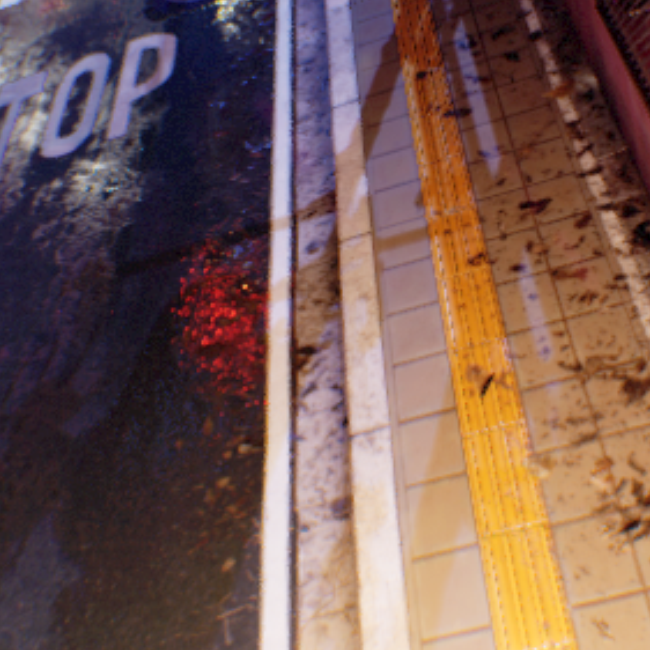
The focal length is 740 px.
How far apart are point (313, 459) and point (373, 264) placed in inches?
47.6

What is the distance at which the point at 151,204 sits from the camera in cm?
624

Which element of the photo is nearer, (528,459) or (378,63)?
(528,459)

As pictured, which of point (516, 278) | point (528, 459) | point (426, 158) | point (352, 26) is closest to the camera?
point (528, 459)

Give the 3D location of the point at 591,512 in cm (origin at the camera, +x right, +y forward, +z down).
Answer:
(123, 342, 85)

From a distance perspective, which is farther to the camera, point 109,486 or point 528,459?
point 109,486

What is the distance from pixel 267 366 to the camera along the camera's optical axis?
16.1 feet

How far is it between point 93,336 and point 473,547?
3.25m

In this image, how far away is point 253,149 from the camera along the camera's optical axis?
614 cm

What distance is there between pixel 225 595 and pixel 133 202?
3.37 meters

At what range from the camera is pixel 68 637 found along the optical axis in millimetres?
4498

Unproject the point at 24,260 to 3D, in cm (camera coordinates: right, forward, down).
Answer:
(-236, 647, -59)

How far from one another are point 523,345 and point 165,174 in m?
3.68

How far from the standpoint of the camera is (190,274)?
5.62 metres

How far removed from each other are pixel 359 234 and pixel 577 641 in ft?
8.77

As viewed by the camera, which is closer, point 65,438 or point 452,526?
point 452,526

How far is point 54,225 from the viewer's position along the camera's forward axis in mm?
6578

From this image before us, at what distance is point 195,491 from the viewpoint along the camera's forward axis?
182 inches

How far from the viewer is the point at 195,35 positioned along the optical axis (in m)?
7.49

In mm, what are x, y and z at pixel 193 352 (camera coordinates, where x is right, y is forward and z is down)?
(-828, 5210, 140)

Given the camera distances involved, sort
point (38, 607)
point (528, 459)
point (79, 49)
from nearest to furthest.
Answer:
point (528, 459)
point (38, 607)
point (79, 49)

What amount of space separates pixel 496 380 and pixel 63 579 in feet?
8.71

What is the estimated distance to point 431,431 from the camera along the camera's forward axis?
3.96 m
